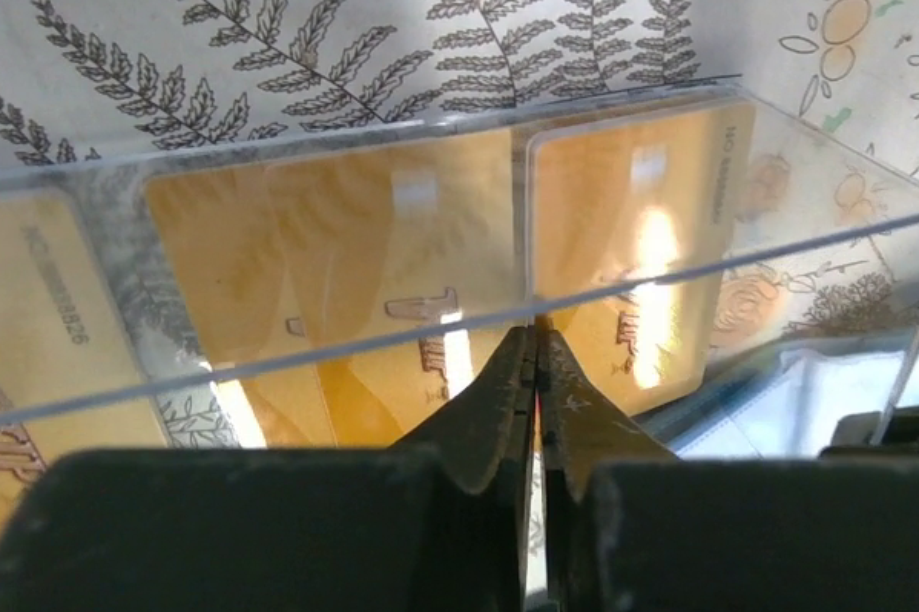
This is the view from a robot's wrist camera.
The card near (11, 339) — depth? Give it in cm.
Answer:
12
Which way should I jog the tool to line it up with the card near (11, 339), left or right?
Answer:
left
